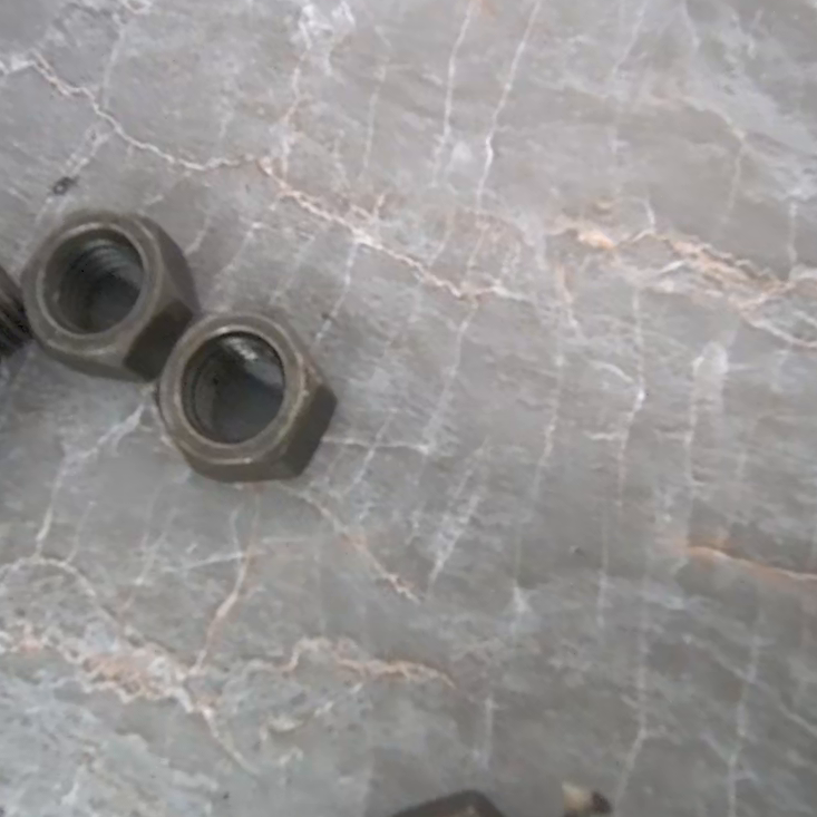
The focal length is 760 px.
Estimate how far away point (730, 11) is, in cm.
11.7
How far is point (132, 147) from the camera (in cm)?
12.2
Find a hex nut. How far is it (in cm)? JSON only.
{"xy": [110, 288], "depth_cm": 11.7}
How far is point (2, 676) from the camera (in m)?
0.109
